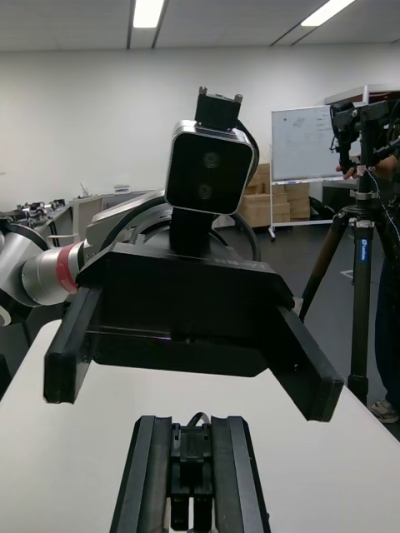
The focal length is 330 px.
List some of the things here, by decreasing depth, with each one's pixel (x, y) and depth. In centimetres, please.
brown cardboard box: [258, 188]; 508.1 cm
brown cardboard box: [266, 186]; 505.4 cm
brown cardboard box: [299, 208]; 498.6 cm
brown cardboard box: [294, 191]; 492.2 cm
brown cardboard box: [255, 209]; 489.9 cm
brown cardboard box: [281, 198]; 487.0 cm
brown cardboard box: [277, 189]; 484.3 cm
white whiteboard: [302, 138]; 430.4 cm
black camera tripod: [367, 212]; 89.9 cm
black video camera: [211, 163]; 16.7 cm

